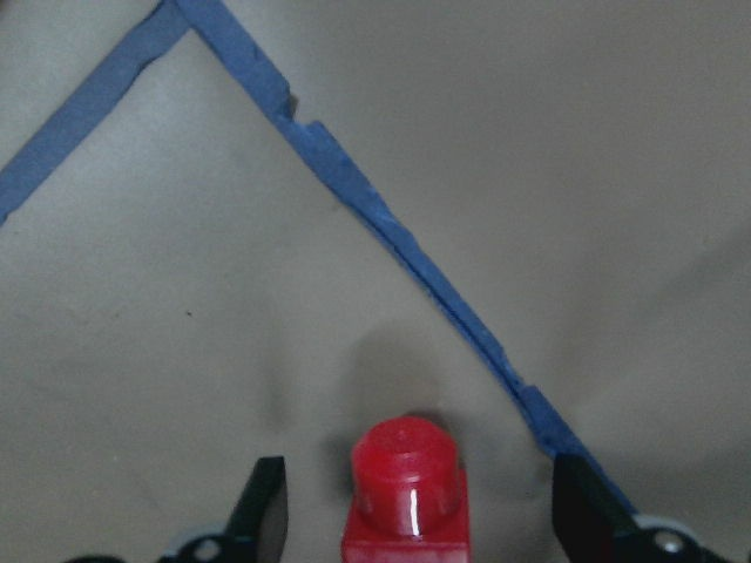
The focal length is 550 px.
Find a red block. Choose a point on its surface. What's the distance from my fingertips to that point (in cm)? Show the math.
Where the fingertips would meet: at (418, 477), depth ≈ 16.0 cm
Red block: at (411, 509), depth ≈ 13.0 cm
Forward = object depth - fingertip depth = 13.0 - 16.0 = -3.0 cm
Right of the fingertips ≈ -0.4 cm
Down from the fingertips ≈ -0.3 cm
Total distance = sqrt(forward^2 + right^2 + down^2) = sqrt((-3.0)^2 + (-0.4)^2 + (-0.3)^2) = 3.0 cm
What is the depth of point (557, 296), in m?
0.14
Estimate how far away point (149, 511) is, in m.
0.17
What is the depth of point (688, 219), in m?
0.13
